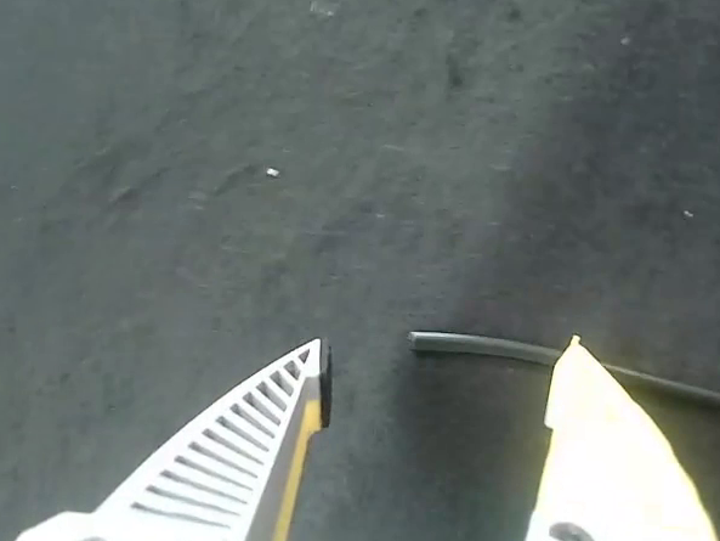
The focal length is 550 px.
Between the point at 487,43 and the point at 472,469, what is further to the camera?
the point at 487,43

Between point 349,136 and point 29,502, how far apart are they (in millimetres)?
177

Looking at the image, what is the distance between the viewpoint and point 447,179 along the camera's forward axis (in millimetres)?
184

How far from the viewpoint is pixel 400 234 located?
7.23 inches

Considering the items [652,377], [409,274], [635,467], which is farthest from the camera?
[409,274]

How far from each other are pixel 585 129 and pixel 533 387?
8.3 centimetres

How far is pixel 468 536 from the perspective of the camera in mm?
152

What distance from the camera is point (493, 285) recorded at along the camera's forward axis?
169 millimetres

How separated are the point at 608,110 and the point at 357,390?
0.12 metres

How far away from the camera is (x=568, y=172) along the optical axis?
0.17m

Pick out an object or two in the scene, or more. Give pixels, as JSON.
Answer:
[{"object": "black cable", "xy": [466, 345]}]

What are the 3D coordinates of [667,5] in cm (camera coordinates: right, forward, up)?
(9.9, 17.6, 8.5)

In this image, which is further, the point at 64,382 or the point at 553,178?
the point at 64,382

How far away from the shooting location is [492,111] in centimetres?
18.5

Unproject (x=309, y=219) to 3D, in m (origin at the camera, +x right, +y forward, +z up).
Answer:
(-0.018, 0.197, 0.018)

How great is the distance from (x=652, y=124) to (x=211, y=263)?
0.508 ft

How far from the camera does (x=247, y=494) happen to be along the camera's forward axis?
0.289 ft

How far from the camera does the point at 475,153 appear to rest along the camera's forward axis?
0.18m
